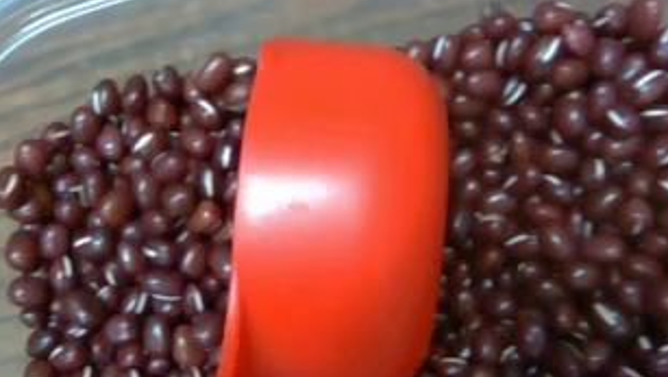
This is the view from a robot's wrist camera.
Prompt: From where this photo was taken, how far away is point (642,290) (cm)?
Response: 13.0

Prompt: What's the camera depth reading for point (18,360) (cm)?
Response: 17.0

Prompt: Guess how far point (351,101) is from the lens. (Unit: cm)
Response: 10.4

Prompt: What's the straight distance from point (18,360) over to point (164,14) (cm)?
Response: 10.0

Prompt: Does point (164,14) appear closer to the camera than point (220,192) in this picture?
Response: No

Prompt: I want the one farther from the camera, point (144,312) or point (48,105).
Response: point (48,105)

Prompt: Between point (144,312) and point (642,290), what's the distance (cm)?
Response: 8.9

